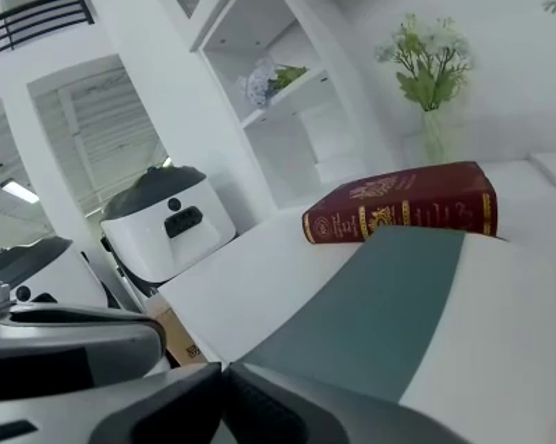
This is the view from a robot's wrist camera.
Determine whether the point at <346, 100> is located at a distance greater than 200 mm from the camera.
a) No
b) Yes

b)

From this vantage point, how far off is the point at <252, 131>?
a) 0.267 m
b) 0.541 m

b)

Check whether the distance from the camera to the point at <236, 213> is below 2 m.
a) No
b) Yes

b)

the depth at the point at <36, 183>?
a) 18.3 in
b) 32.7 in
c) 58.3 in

b)

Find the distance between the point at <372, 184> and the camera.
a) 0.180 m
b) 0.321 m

b)

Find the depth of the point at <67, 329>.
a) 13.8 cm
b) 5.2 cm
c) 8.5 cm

b)

